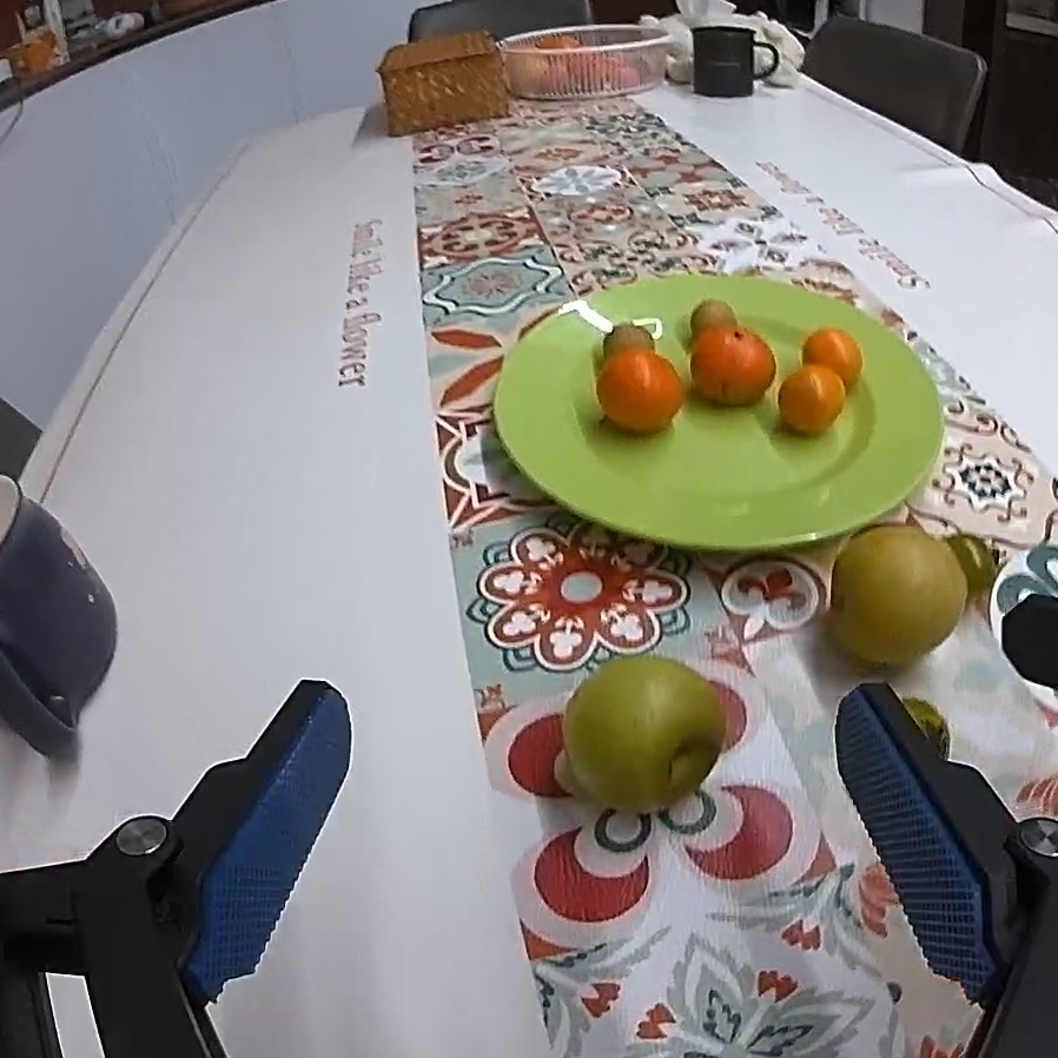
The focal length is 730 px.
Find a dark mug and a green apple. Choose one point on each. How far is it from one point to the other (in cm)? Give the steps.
Dark mug: at (14, 609), depth ≈ 21.1 cm
Green apple: at (643, 731), depth ≈ 19.3 cm
Difference across the image ≈ 23.7 cm
Depth difference = 21.1 - 19.3 = 1.8 cm
Straight-line distance = √(difference across the image² + depth difference²) = √(23.7² + 1.8²) = 23.8 cm
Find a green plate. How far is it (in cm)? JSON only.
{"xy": [721, 481], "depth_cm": 31.6}
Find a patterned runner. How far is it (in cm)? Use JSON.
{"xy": [754, 1039], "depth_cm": 16.0}
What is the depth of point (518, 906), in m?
0.197
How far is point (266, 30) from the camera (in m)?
1.448
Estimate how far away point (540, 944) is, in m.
0.187
